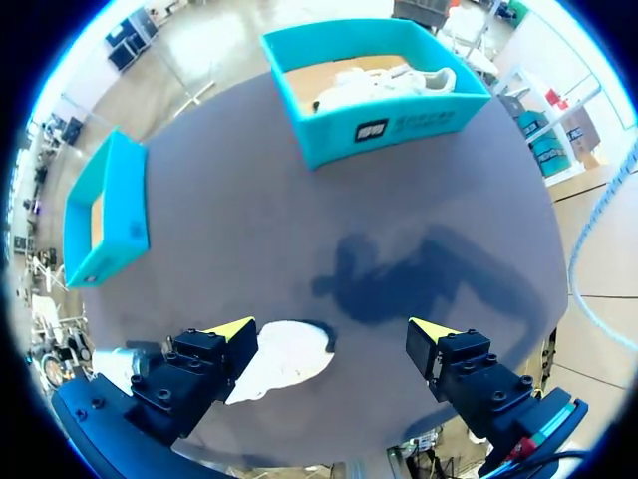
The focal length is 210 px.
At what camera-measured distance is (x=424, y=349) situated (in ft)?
0.274

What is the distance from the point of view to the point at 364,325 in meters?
0.338

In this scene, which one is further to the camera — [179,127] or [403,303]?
[179,127]

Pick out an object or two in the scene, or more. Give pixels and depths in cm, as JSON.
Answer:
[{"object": "shoe", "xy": [284, 359], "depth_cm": 25.4}]

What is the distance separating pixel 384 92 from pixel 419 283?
0.341 m

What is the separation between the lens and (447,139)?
0.370 meters

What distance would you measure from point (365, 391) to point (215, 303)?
0.326m

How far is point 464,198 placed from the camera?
35.9cm

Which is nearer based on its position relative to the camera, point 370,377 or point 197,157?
point 370,377

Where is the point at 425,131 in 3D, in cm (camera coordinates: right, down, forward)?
(18.0, -22.4, 34.0)

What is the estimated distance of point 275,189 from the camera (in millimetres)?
355

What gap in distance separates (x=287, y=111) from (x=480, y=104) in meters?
0.393

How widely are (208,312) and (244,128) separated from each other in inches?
14.99

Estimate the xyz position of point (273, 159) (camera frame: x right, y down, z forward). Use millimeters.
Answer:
(-112, -162, 361)

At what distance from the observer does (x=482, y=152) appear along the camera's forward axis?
370 mm

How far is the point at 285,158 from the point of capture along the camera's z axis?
0.361 meters

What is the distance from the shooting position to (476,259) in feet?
1.148
